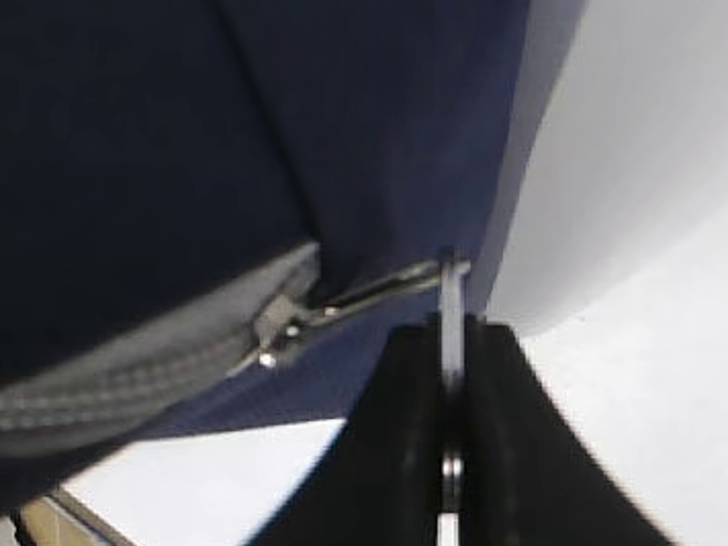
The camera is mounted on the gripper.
**How far do you reckon the spot at (710, 117) is from the spot at (473, 528)? I need it in inches. No need to be exact. Answer in a sentence.**
The distance is about 5 inches.

**How far away does the spot at (612, 285) sit from the point where this was shot? I need it in inches. No need to be exact. Answer in a sentence.**
It's about 8 inches away.

**What's the depth of the spot at (626, 164) in this frame? I need it in inches. No need to be exact. Tell me briefly.**
About 8 inches.

**Order the spot at (473, 528) and the spot at (698, 50) by distance to the camera: which is closest? Answer in a sentence.**
The spot at (473, 528) is nearer the lens.

**Give me the depth of the spot at (520, 369). I need it in inches. No need to be exact. Tell me briefly.**
Depth: 4 inches.

**Determine whether the spot at (710, 117) is positioned at a distance of less than 3.7 inches from the camera. Write 1 for yes and 0 for no.**
0

**Can you tell how far the spot at (442, 377) is from the camera? I need it in inches. No need to be exact. Answer in a sentence.**
It's 4 inches away.

**How far would I have to move to get from the spot at (442, 377) to the spot at (698, 50) in a straight line? I need it in inches. No need to be exact. Tell me briefly.**
Straight line: 4 inches.

